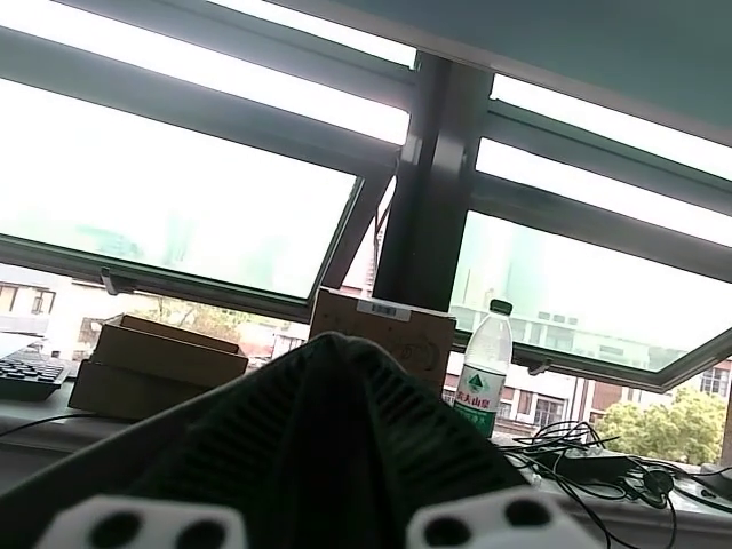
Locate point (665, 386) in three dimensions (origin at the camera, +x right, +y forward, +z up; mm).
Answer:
(819, 1402, -322)

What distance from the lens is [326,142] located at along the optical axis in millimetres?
857

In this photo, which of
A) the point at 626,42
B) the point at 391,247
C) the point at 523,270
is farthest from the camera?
the point at 523,270

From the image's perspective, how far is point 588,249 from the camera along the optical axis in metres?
1.14

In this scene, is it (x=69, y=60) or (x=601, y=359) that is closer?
(x=69, y=60)

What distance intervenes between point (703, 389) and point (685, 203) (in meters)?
0.96

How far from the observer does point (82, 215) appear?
91.2 centimetres

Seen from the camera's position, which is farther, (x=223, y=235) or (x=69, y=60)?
(x=223, y=235)

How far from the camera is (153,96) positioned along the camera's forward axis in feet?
2.57

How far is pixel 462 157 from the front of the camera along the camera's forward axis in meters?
0.92

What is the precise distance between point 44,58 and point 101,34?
8.6 centimetres

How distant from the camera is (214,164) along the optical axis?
0.91 metres

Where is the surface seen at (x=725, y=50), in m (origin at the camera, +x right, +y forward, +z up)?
(0.460, 0.649, 0.271)

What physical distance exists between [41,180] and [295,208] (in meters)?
0.43

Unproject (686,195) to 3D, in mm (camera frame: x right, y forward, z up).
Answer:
(637, 1017, 139)

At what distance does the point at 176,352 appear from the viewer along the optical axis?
0.59 m

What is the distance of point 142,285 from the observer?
0.95 meters

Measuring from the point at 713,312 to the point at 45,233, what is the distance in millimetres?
1485

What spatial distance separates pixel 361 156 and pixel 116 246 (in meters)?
0.48

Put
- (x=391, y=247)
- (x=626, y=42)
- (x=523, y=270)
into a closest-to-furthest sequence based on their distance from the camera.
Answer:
(x=626, y=42) < (x=391, y=247) < (x=523, y=270)

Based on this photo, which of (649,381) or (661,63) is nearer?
(661,63)

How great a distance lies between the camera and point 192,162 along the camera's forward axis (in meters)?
0.90

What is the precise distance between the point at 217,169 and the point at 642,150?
0.79 metres
